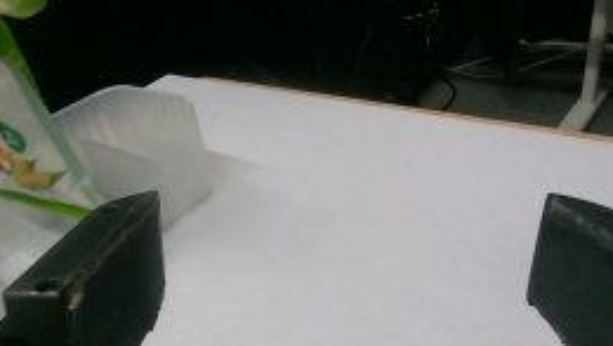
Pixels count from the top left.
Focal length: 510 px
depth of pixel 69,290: 0.06 m
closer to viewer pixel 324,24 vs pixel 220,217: pixel 220,217
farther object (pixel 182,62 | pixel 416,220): pixel 182,62
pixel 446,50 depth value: 2.13 m
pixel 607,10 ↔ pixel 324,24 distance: 0.83 m
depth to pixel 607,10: 1.54 m
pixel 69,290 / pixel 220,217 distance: 0.41 m
